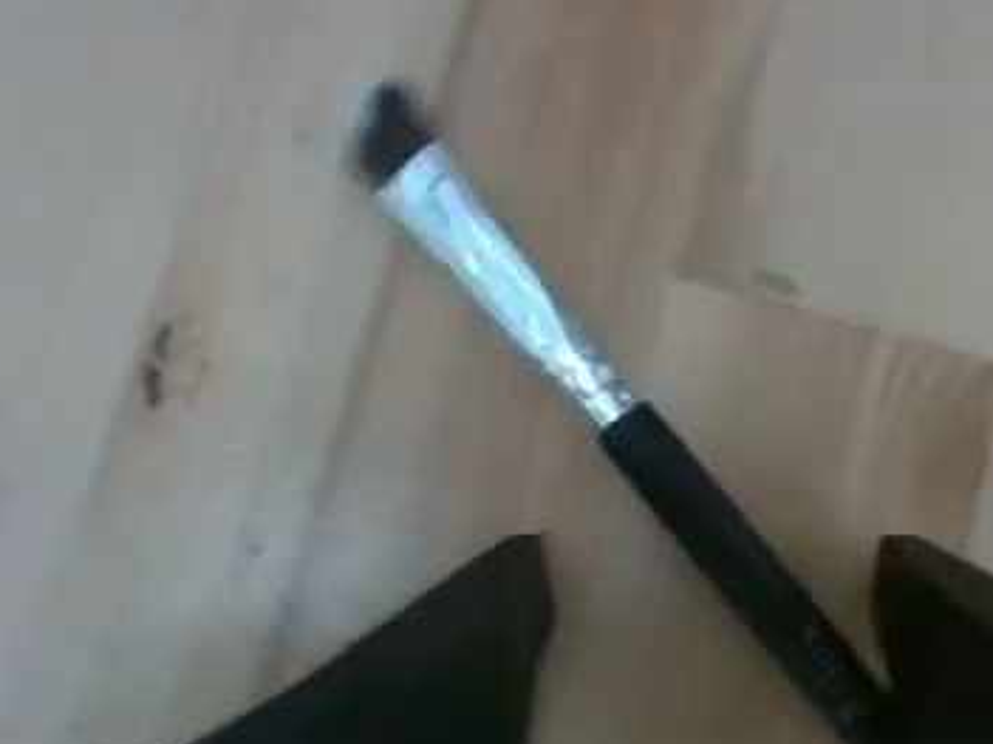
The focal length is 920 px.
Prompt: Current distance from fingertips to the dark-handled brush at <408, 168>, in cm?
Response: ~5.9 cm

